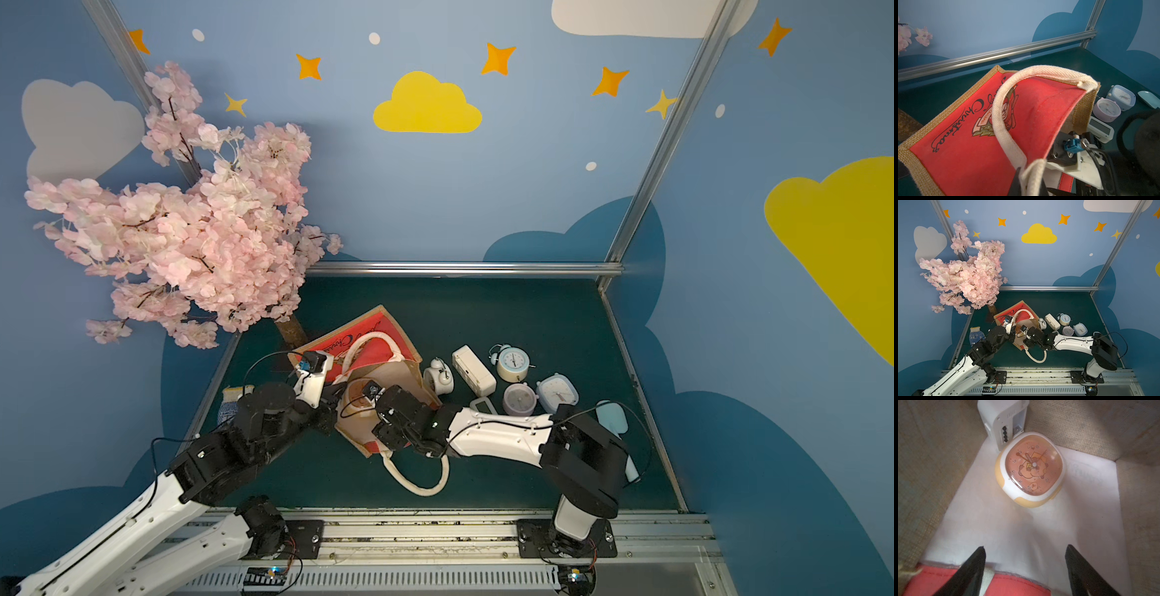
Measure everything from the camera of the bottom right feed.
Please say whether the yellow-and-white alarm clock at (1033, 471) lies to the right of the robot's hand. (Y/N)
Y
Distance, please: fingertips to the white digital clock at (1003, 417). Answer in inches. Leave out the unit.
6
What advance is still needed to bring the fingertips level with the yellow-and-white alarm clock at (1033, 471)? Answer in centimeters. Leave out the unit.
9
